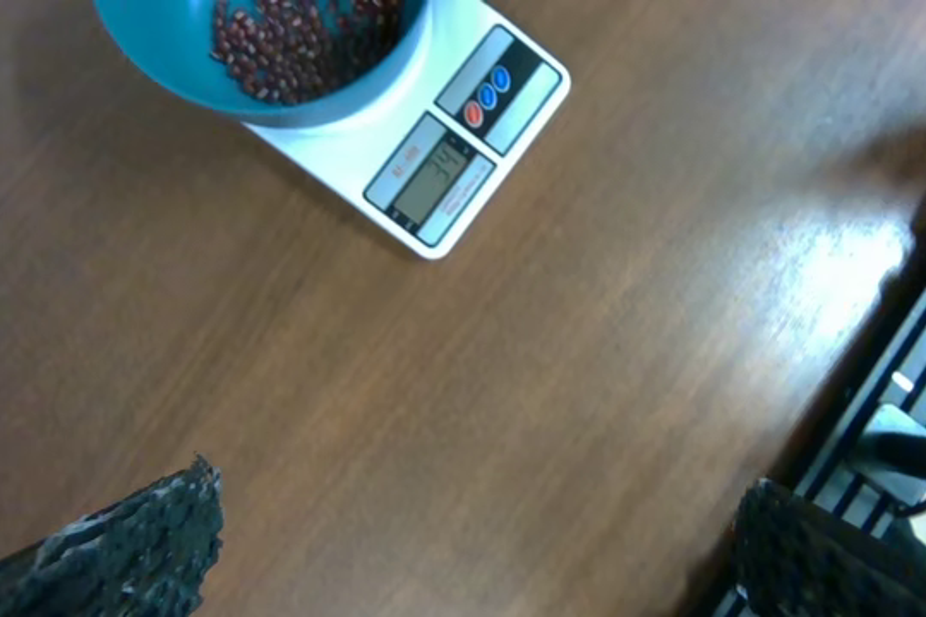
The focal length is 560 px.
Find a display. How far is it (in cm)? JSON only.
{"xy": [443, 168], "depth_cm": 34.6}
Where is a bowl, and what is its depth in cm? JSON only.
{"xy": [162, 28], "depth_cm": 29.3}
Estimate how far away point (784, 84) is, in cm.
38.0
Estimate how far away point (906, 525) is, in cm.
34.6
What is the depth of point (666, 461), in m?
0.356
